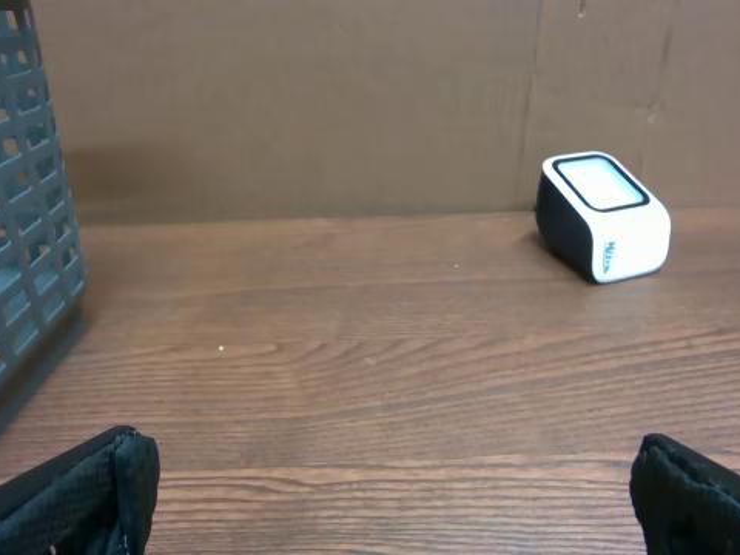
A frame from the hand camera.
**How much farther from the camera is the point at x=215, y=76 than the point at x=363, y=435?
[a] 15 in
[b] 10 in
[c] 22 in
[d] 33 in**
[b] 10 in

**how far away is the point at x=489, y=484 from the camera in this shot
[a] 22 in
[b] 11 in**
[b] 11 in

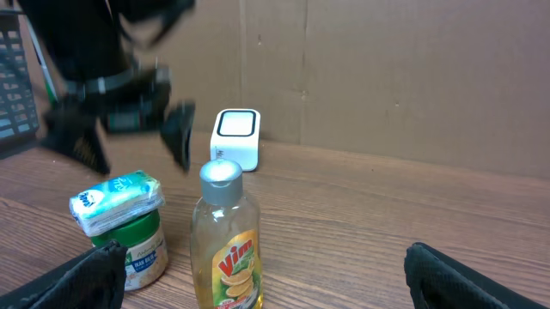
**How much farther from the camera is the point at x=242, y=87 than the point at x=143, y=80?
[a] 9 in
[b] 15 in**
[b] 15 in

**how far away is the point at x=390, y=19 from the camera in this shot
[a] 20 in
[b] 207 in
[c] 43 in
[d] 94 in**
[a] 20 in

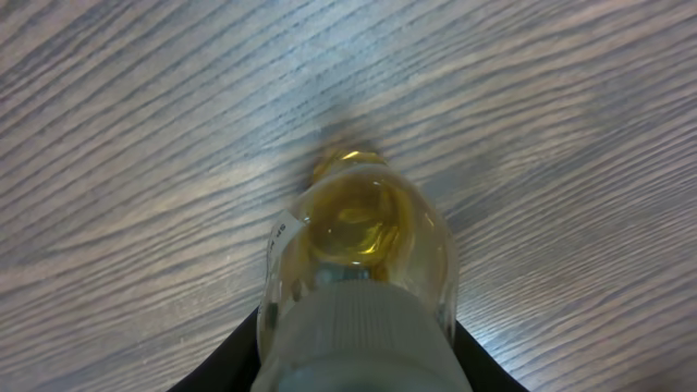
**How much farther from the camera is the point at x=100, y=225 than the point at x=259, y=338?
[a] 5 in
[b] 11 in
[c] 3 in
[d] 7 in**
[a] 5 in

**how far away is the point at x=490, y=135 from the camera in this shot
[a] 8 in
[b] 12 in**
[a] 8 in

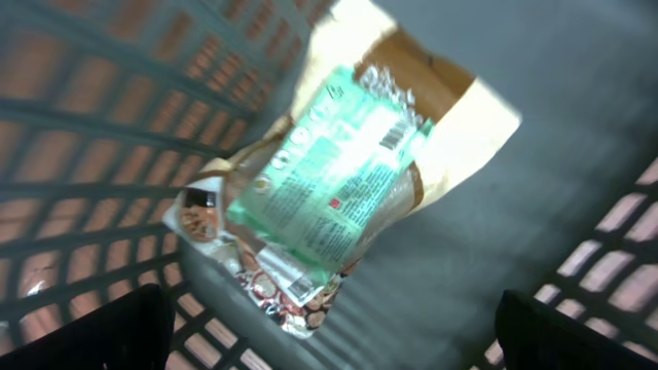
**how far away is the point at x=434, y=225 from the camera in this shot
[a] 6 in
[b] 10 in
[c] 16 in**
[b] 10 in

